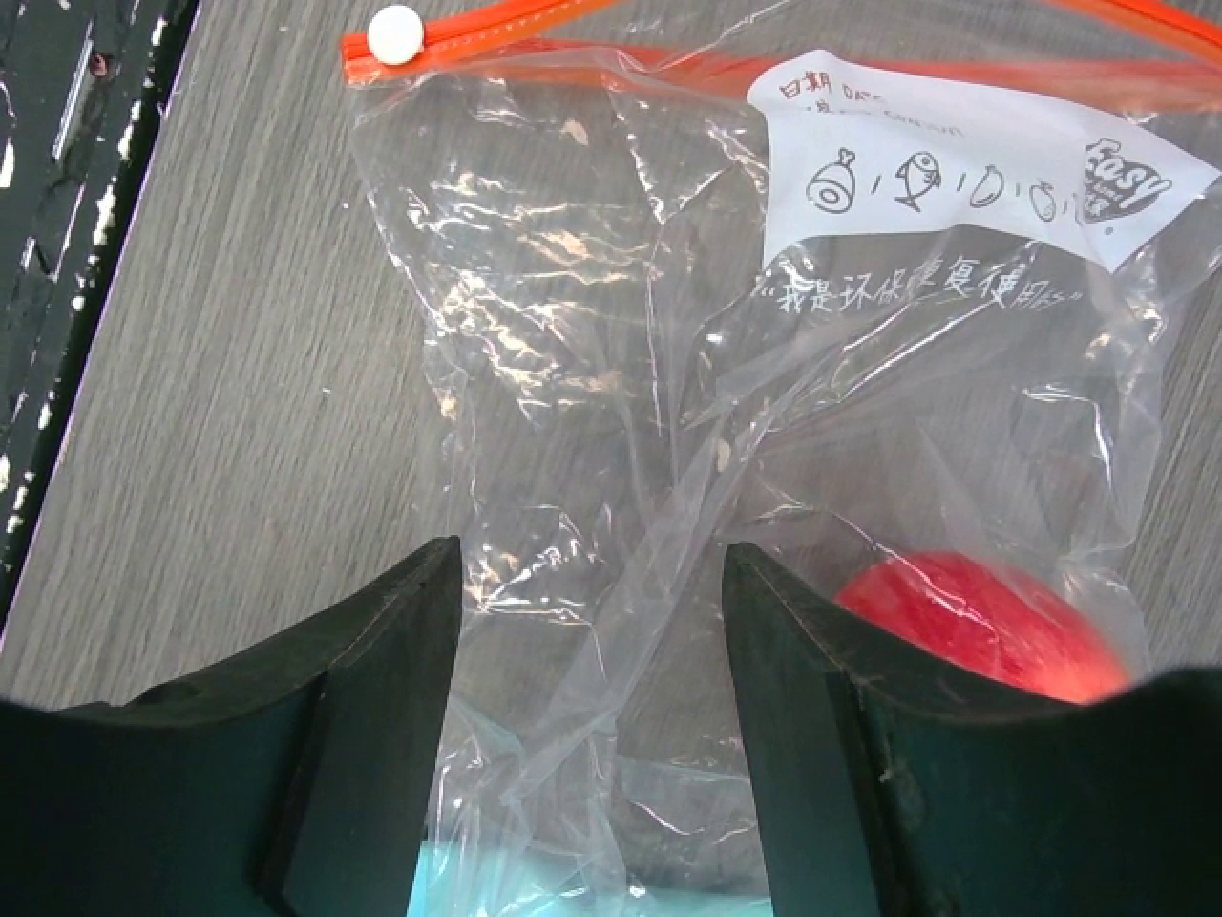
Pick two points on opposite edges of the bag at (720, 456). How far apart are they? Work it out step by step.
Real size ~ 22.8 cm
Edges: (450, 458), (1156, 453)
Size in the image = sqrt((1156 - 450)**2 + (458 - 453)**2) = 706 px
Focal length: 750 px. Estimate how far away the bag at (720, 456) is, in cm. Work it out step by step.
Depth = focal length * real size / size in the image = 750 * 22.8 / 706 = 24.2 cm
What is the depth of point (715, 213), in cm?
22.8
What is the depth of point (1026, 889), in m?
0.05
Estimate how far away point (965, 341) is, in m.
0.23
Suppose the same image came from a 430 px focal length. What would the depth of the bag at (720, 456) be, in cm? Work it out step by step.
Depth = focal length * real size / size in the image = 430 * 22.8 / 706 = 13.9 cm
